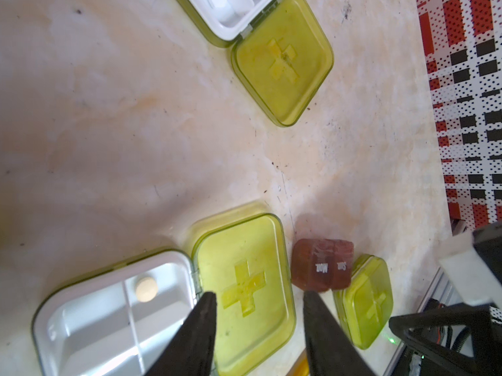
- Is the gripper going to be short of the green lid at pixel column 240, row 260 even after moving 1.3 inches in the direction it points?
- Yes.
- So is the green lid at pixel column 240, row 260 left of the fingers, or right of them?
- Left.
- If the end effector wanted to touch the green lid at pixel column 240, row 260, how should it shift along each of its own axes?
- Left: 0.5 inches / down: 1.4 inches / forward: 2.2 inches.
